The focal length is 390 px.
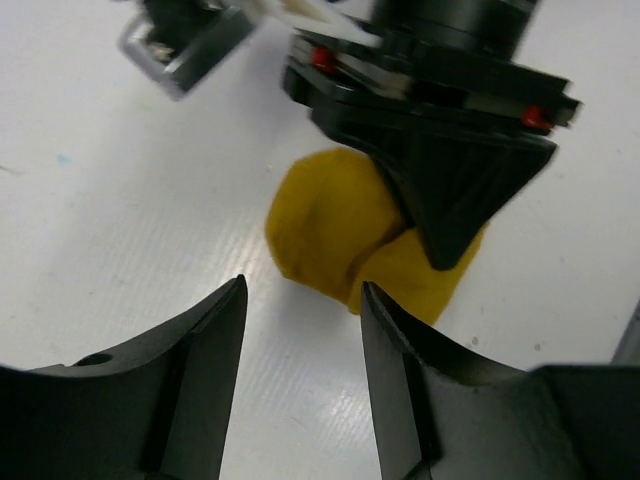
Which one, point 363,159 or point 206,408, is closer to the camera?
point 206,408

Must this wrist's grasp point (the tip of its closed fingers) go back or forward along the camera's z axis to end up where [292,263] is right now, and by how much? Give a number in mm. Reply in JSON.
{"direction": "forward", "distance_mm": 75}

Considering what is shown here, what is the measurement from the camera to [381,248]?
0.712ft

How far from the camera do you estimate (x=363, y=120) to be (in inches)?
4.83

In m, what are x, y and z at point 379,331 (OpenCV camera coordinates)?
(0.017, 0.024, 0.107)

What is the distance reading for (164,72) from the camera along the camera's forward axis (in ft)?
0.38

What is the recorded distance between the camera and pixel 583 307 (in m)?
0.24

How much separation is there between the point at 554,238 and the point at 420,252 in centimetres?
9.7

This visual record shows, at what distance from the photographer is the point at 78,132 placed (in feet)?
0.76

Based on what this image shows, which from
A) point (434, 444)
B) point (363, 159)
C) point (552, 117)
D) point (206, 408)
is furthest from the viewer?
point (363, 159)

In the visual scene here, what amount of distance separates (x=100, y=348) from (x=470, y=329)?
22.4cm

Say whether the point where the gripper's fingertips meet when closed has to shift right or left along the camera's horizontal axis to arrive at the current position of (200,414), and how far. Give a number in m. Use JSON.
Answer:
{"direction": "left", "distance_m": 0.023}

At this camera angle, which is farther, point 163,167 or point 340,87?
point 163,167

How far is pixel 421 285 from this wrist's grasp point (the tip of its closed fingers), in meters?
0.08

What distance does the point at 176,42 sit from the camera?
0.11m

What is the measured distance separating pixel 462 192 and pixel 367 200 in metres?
0.06

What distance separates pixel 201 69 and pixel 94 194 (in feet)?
0.50

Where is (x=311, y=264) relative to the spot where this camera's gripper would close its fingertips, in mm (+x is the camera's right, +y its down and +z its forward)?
(2, -5, 77)

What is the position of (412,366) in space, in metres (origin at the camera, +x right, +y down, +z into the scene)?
(0.018, 0.023, 0.074)

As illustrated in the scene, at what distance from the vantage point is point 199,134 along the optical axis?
23.3 cm

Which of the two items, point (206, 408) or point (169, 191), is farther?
point (169, 191)

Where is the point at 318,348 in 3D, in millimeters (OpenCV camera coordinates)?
(0, 64, 236)

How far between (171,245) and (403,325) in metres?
0.17

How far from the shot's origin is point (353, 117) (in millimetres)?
121

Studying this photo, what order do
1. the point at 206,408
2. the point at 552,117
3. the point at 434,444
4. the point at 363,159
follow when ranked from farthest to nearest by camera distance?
1. the point at 363,159
2. the point at 552,117
3. the point at 206,408
4. the point at 434,444

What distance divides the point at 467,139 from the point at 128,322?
21.0cm

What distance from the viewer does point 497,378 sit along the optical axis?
0.209ft
